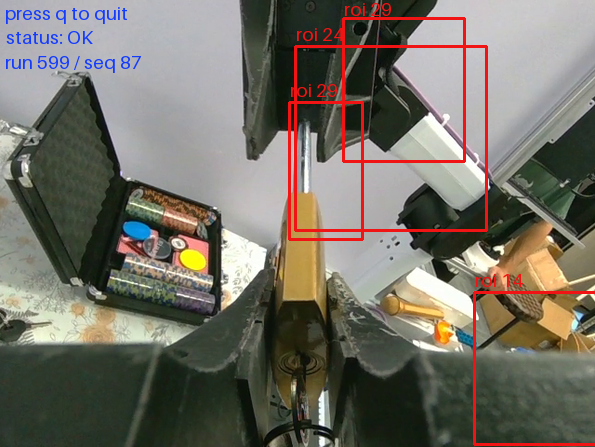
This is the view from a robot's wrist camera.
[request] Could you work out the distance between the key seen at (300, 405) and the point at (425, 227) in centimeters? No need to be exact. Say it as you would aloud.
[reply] forty-eight centimetres
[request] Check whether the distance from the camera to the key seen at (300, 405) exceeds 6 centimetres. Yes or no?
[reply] yes
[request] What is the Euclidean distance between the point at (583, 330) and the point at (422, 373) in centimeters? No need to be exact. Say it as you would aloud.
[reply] four hundred sixty-five centimetres
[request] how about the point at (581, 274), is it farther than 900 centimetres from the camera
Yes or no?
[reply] no
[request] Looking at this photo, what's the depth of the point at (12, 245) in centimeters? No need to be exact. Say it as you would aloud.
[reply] sixty-one centimetres
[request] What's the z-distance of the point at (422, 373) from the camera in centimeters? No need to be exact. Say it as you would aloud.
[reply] four centimetres
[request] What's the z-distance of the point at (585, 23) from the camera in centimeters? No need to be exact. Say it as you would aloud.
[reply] sixty-eight centimetres
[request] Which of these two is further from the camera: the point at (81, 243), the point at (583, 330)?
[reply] the point at (583, 330)
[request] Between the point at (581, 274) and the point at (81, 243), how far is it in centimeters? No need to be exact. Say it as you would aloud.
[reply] five hundred two centimetres
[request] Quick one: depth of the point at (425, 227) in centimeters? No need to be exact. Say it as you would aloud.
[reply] fifty-five centimetres
